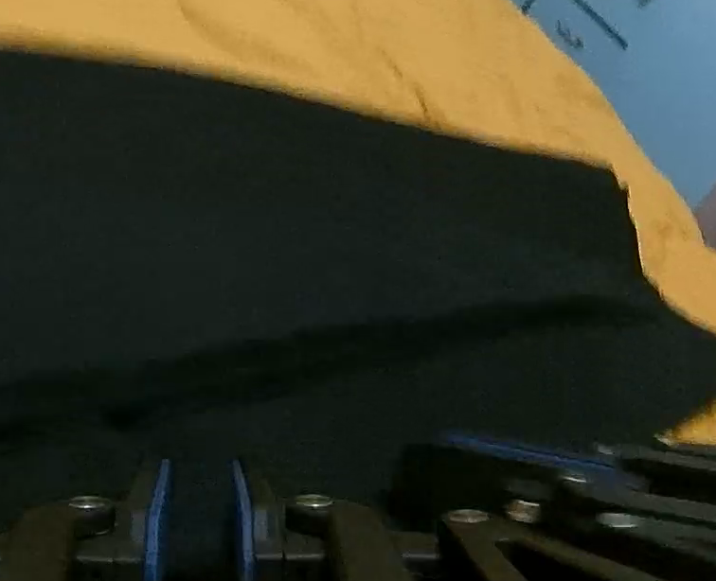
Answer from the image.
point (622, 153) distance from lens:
22.9 inches
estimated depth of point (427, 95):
18.1 inches
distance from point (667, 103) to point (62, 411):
63.1 inches
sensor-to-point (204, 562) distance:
6.4 inches
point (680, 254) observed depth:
19.3 inches
